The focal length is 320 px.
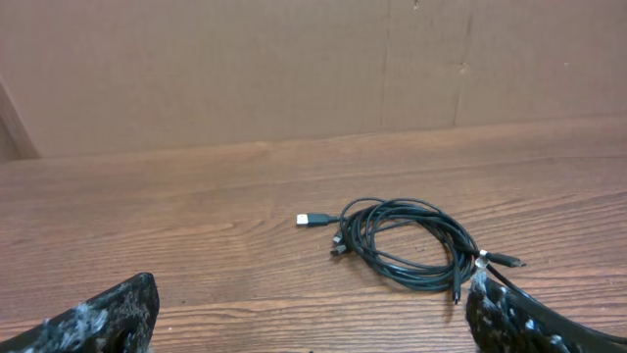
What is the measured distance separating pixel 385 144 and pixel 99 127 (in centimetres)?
51.9

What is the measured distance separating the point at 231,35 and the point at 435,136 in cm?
39.8

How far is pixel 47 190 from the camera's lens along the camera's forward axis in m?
0.49

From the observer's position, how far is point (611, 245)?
1.085 feet

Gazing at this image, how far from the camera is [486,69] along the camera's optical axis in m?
0.58

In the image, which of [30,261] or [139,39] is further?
[139,39]

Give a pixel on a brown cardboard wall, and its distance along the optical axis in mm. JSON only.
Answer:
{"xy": [293, 68], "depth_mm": 552}

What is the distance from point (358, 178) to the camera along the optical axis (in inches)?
18.58

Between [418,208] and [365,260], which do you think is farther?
[418,208]

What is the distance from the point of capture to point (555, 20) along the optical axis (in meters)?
0.55

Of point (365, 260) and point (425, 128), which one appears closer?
point (365, 260)

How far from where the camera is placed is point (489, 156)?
1.678 ft

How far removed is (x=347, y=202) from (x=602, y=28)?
1.866ft

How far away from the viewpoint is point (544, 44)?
56.4 centimetres

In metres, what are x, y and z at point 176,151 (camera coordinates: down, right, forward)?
(-0.048, -0.256, 0.591)

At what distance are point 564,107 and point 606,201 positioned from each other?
31.2 centimetres

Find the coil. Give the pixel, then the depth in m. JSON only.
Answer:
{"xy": [407, 243], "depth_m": 0.349}

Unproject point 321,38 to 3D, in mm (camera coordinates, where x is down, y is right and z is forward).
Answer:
(-233, 12, 534)

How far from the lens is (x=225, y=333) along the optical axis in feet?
0.88
